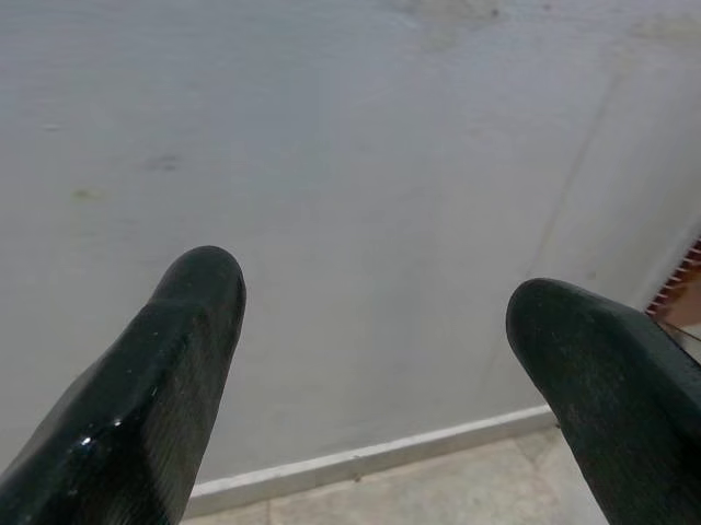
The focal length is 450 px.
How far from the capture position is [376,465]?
87.8cm

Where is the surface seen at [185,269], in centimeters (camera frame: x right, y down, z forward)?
(-3.4, 0.2, 9.0)

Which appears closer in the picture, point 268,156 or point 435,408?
point 268,156

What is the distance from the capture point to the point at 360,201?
475 mm

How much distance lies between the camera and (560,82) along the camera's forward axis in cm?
46.2

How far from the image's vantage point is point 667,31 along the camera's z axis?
465 mm

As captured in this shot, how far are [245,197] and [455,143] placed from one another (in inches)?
8.72

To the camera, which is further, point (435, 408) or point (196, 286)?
point (435, 408)

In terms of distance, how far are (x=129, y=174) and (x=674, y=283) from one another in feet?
2.876

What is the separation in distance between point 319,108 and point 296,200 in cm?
9.5

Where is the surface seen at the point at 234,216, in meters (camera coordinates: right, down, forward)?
(-0.118, -0.044, 0.438)

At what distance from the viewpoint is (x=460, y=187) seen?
19.92 inches

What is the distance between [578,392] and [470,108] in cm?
41.3

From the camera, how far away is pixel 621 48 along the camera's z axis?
460mm

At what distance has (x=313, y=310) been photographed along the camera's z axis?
0.556 m

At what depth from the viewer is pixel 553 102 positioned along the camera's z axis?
47.5cm

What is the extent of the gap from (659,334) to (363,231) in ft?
1.427

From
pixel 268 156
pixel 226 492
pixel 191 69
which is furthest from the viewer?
pixel 226 492

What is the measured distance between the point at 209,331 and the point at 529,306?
0.222 feet

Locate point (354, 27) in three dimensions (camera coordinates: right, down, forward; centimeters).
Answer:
(-0.1, -19.0, 36.3)

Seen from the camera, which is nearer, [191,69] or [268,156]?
[191,69]

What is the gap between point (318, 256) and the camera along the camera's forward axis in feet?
1.654

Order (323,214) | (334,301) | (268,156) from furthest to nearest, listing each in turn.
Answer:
(334,301) > (323,214) > (268,156)
